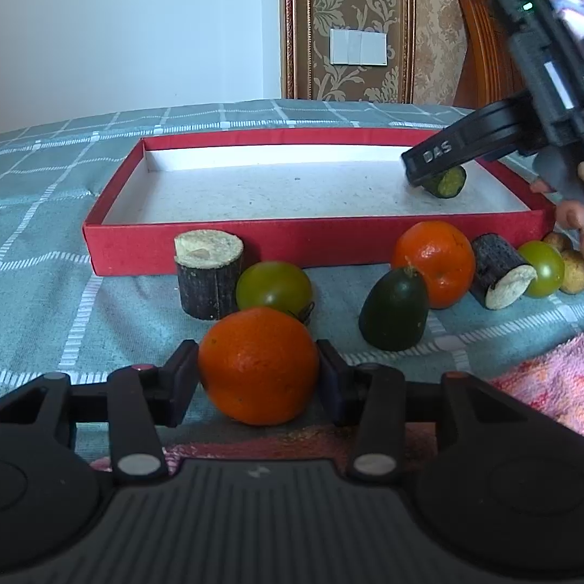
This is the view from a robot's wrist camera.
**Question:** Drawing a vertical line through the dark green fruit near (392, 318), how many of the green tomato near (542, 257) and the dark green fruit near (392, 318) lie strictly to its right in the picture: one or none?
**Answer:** one

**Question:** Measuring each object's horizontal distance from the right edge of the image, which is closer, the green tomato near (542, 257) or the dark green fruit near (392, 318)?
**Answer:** the green tomato

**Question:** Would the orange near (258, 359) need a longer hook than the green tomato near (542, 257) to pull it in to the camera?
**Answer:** no

